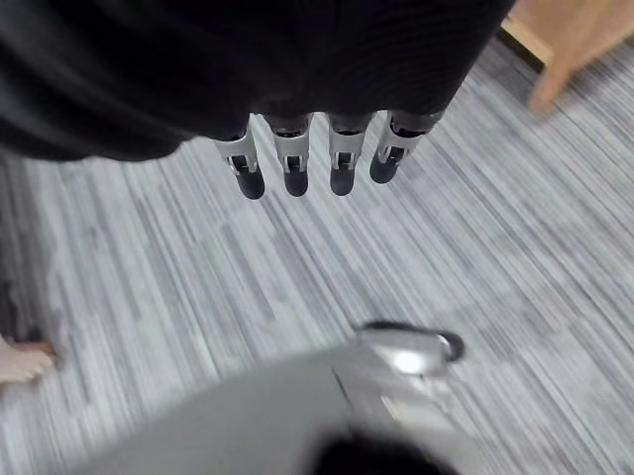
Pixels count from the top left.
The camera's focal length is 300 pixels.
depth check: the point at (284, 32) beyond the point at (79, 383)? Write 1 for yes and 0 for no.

0

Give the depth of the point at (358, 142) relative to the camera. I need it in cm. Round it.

about 13 cm

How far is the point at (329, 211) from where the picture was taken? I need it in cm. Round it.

about 68 cm

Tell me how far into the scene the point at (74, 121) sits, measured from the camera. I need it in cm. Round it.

about 6 cm

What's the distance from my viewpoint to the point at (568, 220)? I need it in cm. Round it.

about 57 cm

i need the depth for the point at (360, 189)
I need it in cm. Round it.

about 67 cm

